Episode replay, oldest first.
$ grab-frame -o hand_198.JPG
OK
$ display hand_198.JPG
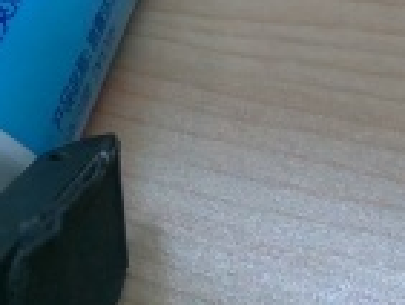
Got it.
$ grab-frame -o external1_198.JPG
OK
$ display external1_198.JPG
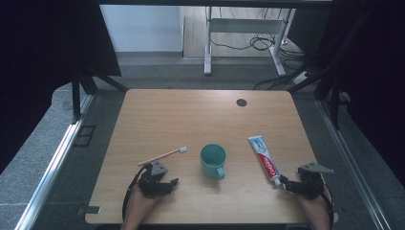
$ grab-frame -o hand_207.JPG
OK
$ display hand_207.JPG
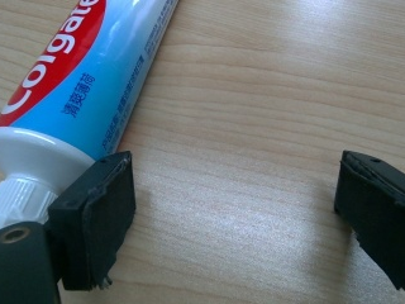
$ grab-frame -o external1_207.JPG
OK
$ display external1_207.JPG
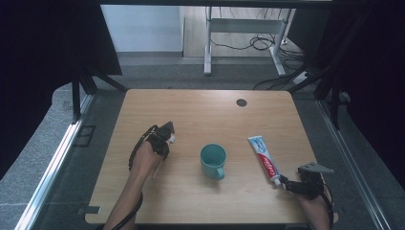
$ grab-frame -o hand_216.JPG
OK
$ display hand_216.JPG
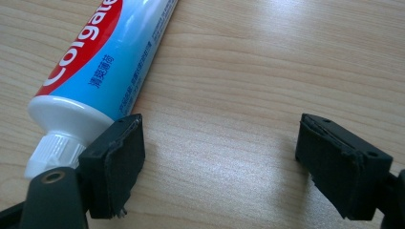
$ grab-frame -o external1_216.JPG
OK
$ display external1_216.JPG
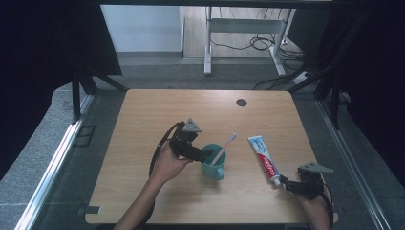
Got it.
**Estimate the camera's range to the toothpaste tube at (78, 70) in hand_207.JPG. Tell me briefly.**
9.4 centimeters or so.

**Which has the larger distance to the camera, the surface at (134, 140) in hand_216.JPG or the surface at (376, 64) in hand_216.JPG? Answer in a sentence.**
The surface at (376, 64) in hand_216.JPG is deeper.

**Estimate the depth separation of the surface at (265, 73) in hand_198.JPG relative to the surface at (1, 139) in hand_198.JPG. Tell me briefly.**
3.5 centimeters farther.

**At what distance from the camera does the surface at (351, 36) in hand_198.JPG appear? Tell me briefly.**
Roughly 12.5 centimeters.

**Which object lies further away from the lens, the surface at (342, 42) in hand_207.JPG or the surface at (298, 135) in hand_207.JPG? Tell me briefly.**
The surface at (342, 42) in hand_207.JPG.

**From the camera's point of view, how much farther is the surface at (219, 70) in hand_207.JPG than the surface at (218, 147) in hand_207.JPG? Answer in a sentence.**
The gap is 2.1 centimeters.

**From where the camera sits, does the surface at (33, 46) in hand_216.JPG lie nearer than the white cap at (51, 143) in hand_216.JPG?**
no

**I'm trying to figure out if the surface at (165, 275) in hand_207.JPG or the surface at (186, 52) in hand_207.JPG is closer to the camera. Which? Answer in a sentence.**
The surface at (165, 275) in hand_207.JPG is closest.

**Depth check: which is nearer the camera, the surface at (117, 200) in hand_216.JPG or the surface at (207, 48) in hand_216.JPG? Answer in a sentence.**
I'd say the surface at (117, 200) in hand_216.JPG.

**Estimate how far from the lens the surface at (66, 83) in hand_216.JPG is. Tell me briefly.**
About 8.1 centimeters from the camera.

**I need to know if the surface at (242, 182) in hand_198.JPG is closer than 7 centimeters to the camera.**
no

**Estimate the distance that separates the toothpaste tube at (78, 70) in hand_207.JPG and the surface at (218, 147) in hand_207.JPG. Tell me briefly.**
Best guess: 6.0 centimeters.

